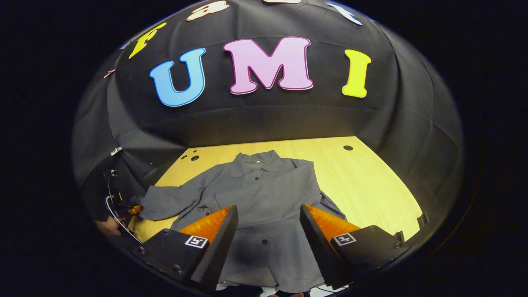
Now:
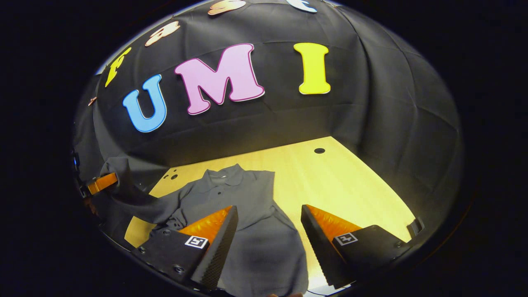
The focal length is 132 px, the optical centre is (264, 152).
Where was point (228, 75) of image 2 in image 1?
[282, 62]
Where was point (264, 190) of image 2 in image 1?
[308, 178]
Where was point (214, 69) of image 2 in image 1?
[269, 54]
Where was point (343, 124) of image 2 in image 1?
[368, 127]
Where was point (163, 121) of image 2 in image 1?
[197, 96]
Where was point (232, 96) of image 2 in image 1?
[281, 83]
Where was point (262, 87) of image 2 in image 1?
[312, 81]
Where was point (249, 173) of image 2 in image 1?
[286, 161]
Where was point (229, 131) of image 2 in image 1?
[268, 117]
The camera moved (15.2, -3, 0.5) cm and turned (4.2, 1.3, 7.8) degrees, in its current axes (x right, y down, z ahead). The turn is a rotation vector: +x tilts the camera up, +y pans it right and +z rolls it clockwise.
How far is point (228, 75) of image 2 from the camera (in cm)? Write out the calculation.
In image 1: (282, 62)
Lens distortion: too large to triangulate
Depth by eye: about 43.4 cm
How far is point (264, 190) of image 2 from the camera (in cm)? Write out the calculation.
In image 1: (308, 178)
Lens distortion: too large to triangulate
Depth by eye: about 41.9 cm
